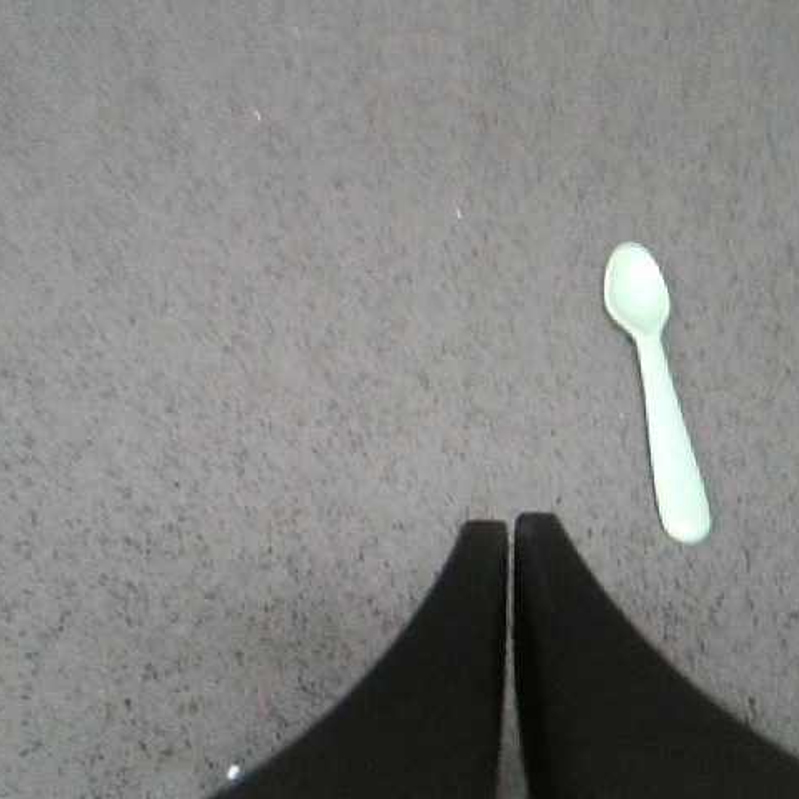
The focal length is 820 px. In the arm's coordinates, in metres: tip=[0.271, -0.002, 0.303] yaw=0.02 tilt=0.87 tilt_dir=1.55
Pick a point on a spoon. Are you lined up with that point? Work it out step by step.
Spoon: pixel (636, 292)
Where the gripper would land, going straight down: (462, 718)
Offset right in the image ≈ 0.083 m
Offset up in the image ≈ 0.197 m
Image right, in the arm's axes = (cos(yaw), sin(yaw)) = (cos(0.02), sin(0.02)) = (1.000, 0.020)
Image up, in the arm's axes = (-sin(yaw), cos(yaw)) = (-0.020, 1.000)
Move = offset right × image right + offset up × image up = 0.083 × (1.000, 0.020) + 0.197 × (-0.020, 1.000) = (0.079, 0.199) m
New position = tip + move = (0.271, -0.002) + (0.079, 0.199) = (0.350, 0.197) m
Length of the move = √(0.079² + 0.199²) = 0.214 m
Lined up (within 0.02 m)? 0.214 ≥ 0.02, so no
